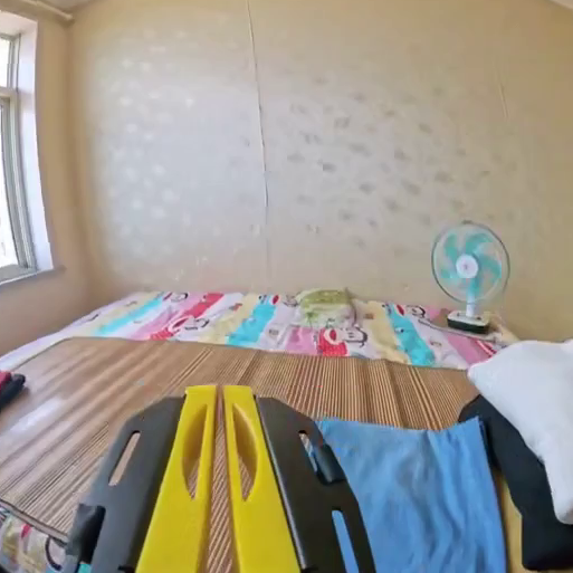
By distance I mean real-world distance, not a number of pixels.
[request] Pixel column 280, row 177 to pixel column 314, row 250, how far?
[reply] 0.49m
[request] need distance pixel column 174, row 213 to pixel column 411, row 289
[reply] 1.57m
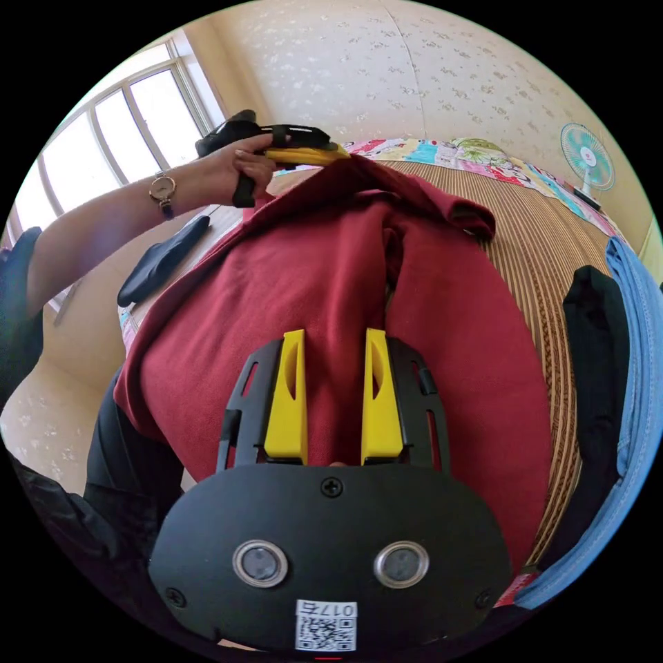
[request] Pixel column 244, row 489 to pixel column 436, row 476, how far?
[reply] 0.06m
[request] need distance pixel column 251, row 481 to pixel column 184, row 257
[reply] 0.74m
